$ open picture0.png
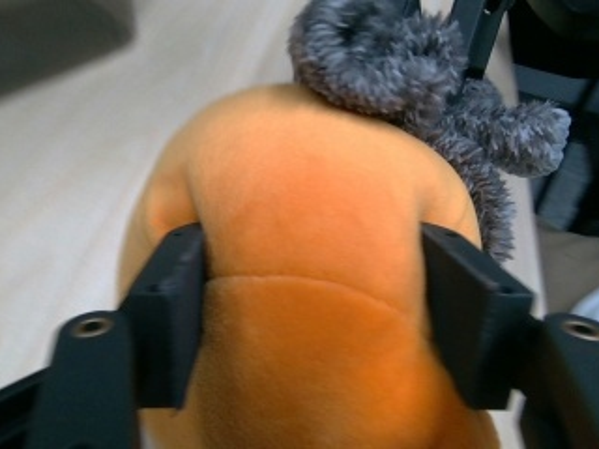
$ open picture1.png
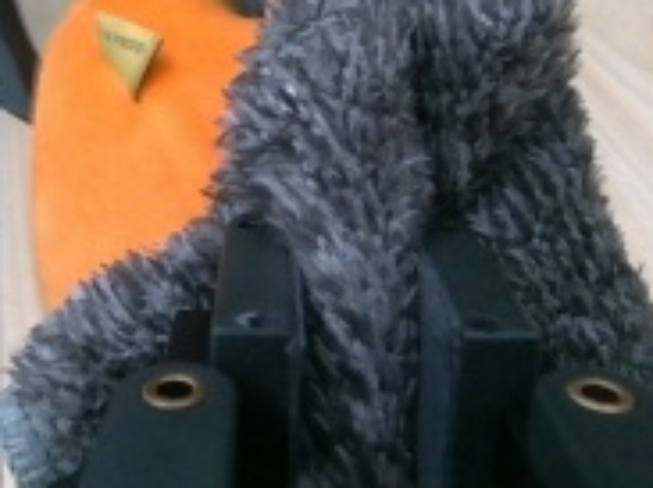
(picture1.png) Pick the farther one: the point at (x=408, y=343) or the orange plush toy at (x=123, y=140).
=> The orange plush toy at (x=123, y=140) lies farther out.
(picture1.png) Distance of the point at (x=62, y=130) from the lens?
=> It's 0.144 meters away.
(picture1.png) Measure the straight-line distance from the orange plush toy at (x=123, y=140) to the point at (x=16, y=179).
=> They're about 0.185 meters apart.
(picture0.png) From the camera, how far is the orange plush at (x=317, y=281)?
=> 0.081 meters.
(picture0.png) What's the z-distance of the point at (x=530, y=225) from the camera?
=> About 0.231 meters.
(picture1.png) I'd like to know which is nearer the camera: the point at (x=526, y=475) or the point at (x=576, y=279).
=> That's the point at (x=526, y=475).
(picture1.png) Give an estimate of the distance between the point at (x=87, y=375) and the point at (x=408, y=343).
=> Around 0.035 meters.
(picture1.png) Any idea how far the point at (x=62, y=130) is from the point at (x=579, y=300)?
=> Around 0.099 meters, point to point.
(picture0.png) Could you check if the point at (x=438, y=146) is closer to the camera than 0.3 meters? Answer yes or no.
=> Yes.
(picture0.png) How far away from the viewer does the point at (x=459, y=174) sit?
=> 0.130 meters from the camera.
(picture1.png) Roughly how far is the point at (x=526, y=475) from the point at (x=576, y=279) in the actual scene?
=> My estimate is 0.032 meters.
